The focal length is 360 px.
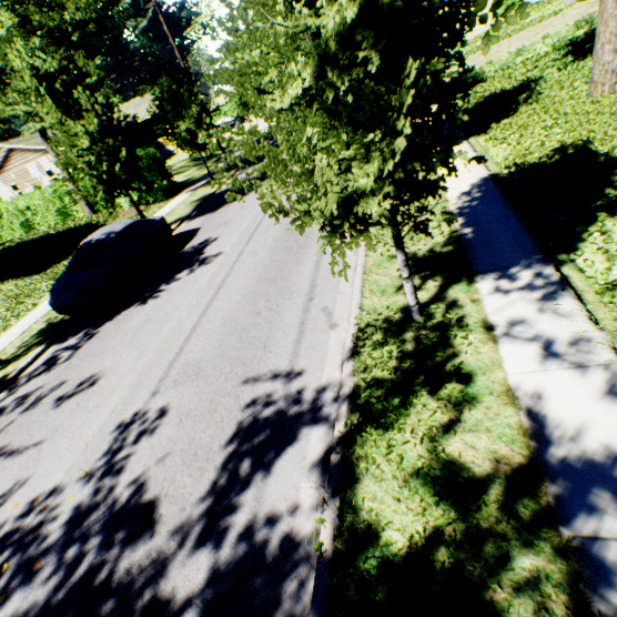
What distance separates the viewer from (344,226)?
408 centimetres

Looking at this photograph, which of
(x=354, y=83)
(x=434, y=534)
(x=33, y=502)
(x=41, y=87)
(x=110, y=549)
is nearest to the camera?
(x=354, y=83)

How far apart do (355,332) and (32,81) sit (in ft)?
47.8

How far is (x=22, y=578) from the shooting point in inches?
176

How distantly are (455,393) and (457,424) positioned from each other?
1.41 ft

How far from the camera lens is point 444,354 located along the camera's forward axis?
15.9 feet

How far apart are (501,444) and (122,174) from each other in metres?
15.0

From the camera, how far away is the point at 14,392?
8523 mm

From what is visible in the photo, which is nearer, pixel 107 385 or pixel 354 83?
pixel 354 83

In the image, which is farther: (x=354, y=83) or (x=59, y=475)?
(x=59, y=475)

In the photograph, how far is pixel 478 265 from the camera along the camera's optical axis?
20.2 feet

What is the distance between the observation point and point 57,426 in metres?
6.77

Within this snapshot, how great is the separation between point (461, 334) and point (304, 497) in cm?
299

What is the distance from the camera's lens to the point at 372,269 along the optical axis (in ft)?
23.7

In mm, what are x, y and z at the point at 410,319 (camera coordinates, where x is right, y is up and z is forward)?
(1618, -164, 5653)

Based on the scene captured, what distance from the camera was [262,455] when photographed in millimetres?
4709

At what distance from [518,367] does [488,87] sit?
56.1 feet

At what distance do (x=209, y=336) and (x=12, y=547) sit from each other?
4.17 m

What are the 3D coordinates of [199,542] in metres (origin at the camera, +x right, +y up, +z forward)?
(-1.23, -2.63, 4.08)

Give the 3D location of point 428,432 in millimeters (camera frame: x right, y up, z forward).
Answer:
(1343, -1376, 3989)

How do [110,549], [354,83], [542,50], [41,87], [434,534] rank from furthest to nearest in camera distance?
[542,50] > [41,87] > [110,549] > [434,534] > [354,83]

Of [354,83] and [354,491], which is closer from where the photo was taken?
[354,83]

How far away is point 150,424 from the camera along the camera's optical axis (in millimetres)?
5927
